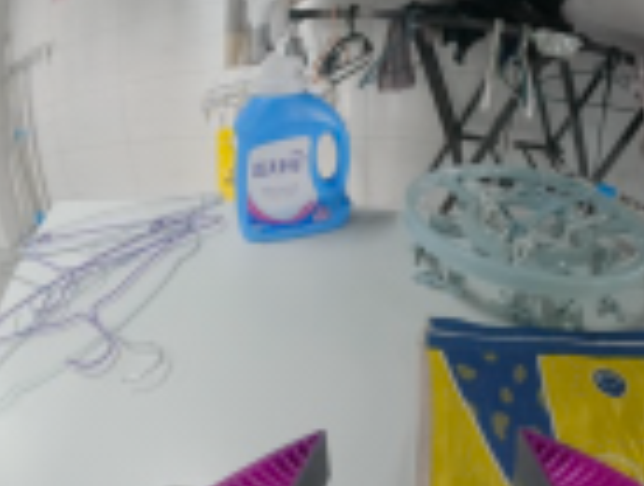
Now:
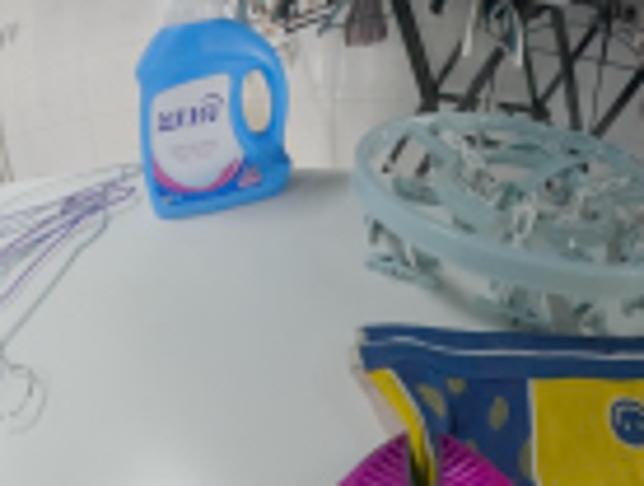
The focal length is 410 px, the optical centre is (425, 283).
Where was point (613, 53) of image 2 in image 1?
[615, 98]
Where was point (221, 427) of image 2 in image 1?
[322, 377]
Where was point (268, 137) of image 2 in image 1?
[334, 183]
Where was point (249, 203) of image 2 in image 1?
[321, 233]
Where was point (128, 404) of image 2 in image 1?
[248, 366]
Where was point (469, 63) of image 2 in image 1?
[488, 112]
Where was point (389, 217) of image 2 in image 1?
[430, 245]
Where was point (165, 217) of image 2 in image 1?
[253, 241]
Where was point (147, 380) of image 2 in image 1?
[262, 351]
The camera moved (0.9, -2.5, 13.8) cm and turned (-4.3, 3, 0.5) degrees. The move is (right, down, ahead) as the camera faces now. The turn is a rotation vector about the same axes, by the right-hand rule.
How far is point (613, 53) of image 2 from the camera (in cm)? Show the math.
Match in image 1: (615, 98)
Lens distortion: too large to triangulate
Depth by eye ≈ 108.7 cm
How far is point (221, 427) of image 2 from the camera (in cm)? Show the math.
Match in image 1: (322, 377)
Lens distortion: too large to triangulate
Depth by eye ≈ 19.8 cm
